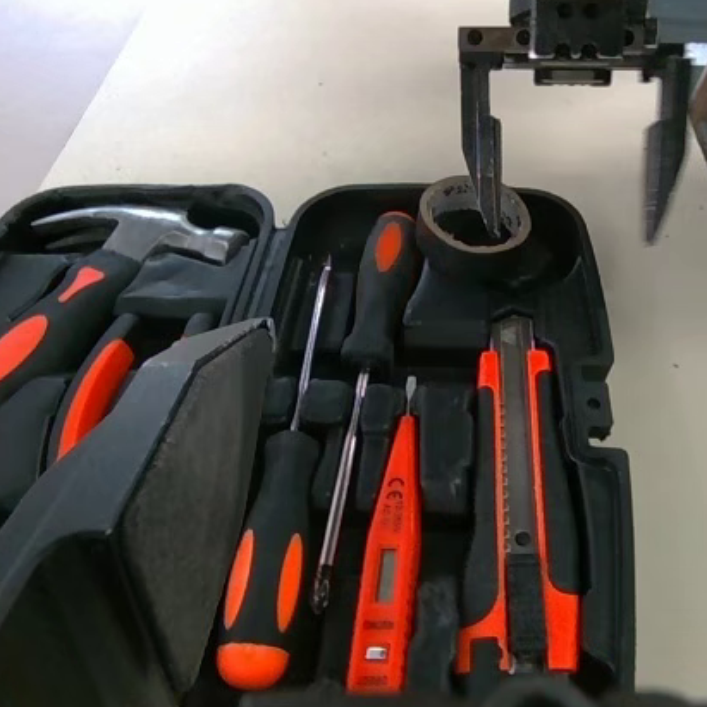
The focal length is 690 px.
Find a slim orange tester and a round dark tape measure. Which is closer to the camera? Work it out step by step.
Slim orange tester: at (389, 554), depth ≈ 21.5 cm
Round dark tape measure: at (475, 229), depth ≈ 30.6 cm
Depths: 21.5 < 30.6
Closer to the camera: slim orange tester
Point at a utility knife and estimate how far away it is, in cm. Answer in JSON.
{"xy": [522, 496], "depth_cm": 22.6}
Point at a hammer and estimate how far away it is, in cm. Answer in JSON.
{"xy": [133, 233], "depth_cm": 31.9}
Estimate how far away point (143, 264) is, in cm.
30.7
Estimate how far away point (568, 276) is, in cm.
29.0
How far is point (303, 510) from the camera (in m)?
0.228
